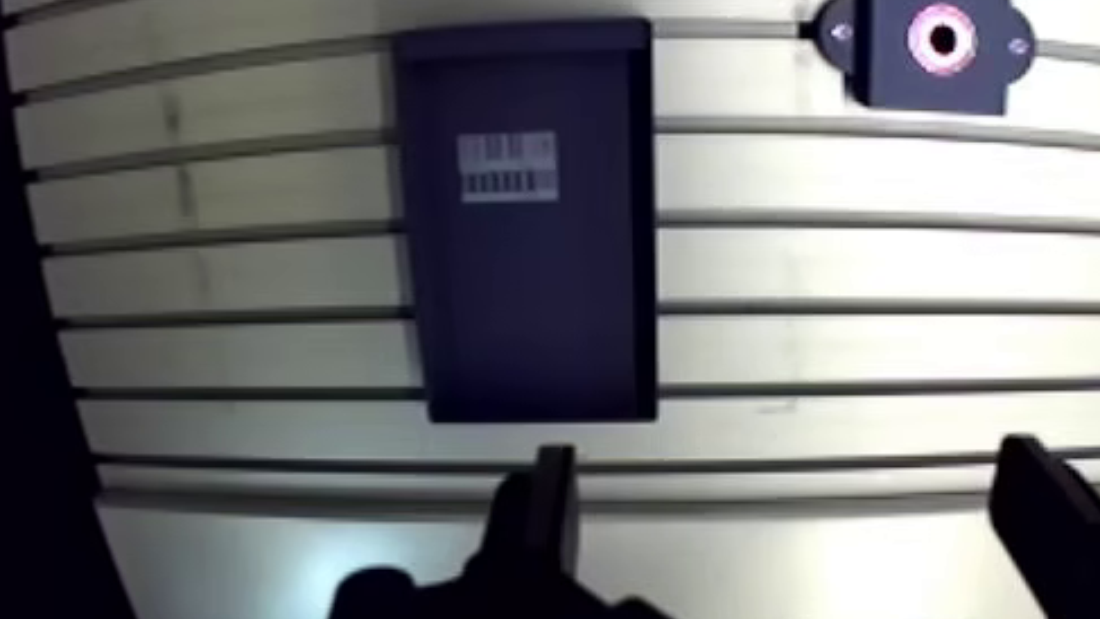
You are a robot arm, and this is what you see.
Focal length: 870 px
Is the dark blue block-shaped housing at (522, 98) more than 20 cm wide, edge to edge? No.
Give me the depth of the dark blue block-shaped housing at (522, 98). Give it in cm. About 41.9 cm.
